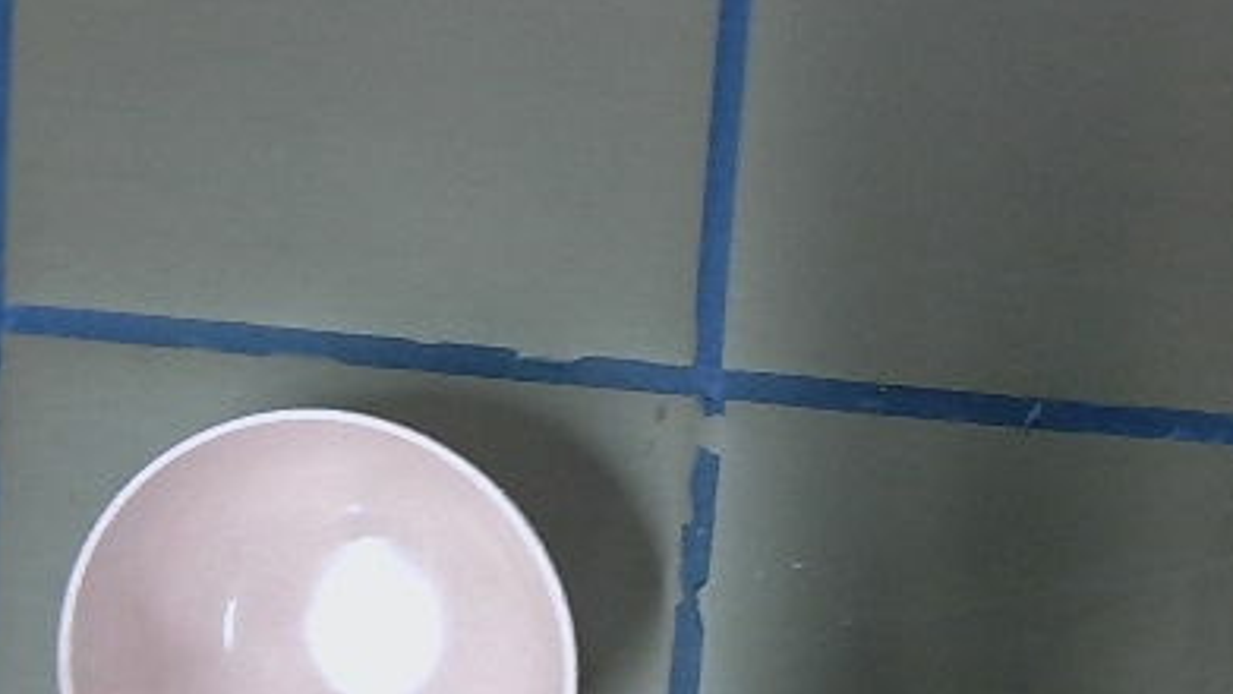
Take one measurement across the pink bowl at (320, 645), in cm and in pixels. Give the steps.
Real size ~ 14.7 cm
Edge pixels: (61, 665), (575, 665)
Size in pixels = 575 - 61 = 514 px
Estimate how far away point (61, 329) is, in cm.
48.0
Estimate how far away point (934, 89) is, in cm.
46.0
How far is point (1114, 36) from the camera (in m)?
0.456
